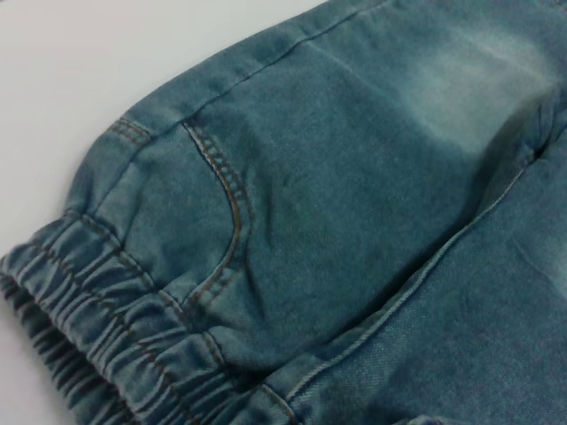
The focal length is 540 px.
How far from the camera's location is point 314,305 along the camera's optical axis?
272mm

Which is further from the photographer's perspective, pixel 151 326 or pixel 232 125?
pixel 232 125

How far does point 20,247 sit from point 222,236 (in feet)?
0.305

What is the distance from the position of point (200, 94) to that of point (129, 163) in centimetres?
6.7

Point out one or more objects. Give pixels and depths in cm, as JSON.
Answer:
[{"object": "gathered waist", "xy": [98, 328], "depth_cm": 23.3}]

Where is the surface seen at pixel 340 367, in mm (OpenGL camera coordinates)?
(29, -71, -251)

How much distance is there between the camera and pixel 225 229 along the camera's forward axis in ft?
0.917

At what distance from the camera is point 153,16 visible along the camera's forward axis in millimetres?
343

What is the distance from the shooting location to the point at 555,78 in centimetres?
42.6

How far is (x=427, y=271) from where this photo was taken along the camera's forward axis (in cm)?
29.7

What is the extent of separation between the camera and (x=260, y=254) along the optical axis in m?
0.278

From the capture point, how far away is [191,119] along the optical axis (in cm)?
30.8

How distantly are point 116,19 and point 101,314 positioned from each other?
0.192 m

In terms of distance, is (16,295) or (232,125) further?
(232,125)

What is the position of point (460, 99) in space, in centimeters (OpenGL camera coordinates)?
(12.9, 8.2, -38.5)

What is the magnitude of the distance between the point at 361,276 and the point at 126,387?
131mm

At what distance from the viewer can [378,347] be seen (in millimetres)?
263
